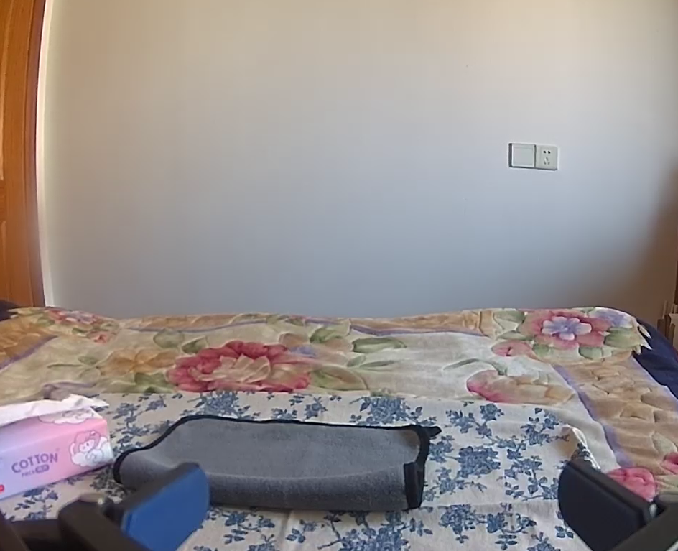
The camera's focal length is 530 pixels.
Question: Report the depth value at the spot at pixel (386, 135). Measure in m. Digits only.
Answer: 1.8

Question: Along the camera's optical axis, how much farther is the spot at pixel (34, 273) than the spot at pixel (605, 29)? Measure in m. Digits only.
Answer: 0.3

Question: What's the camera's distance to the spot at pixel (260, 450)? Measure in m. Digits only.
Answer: 0.5

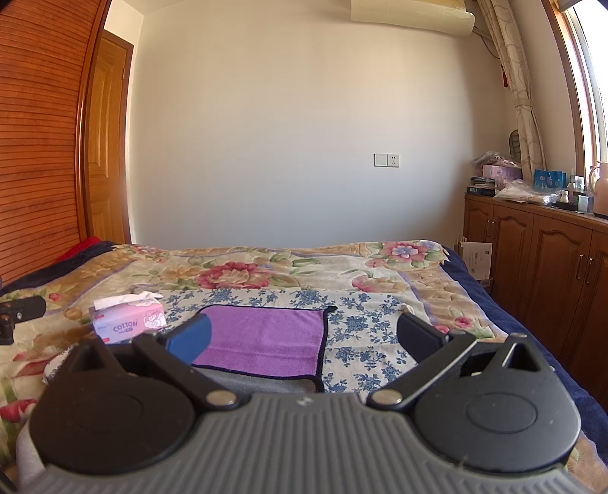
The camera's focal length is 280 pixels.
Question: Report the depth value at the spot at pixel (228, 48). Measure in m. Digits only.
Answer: 1.6

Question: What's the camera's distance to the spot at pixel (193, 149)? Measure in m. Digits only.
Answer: 1.8

